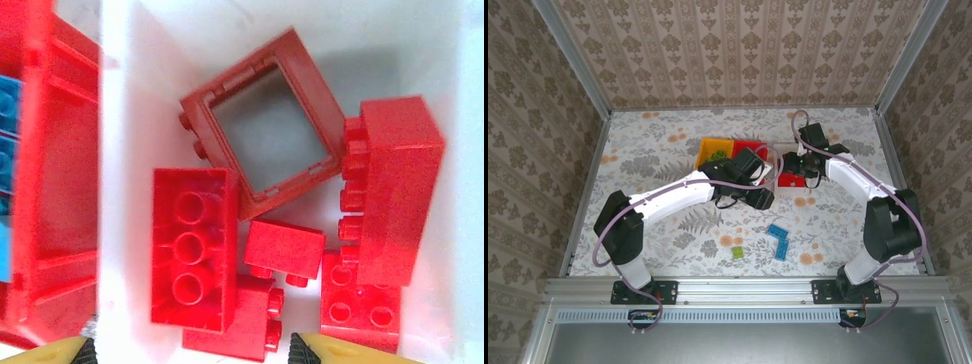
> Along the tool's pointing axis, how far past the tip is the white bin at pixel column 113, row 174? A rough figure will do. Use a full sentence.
The axial distance from the jaws to the white bin at pixel column 113, row 174 is 6 cm.
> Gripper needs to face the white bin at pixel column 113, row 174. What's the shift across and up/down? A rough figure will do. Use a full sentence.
The alignment correction needed for the white bin at pixel column 113, row 174 in the tool frame is 3 cm left and 3 cm up.
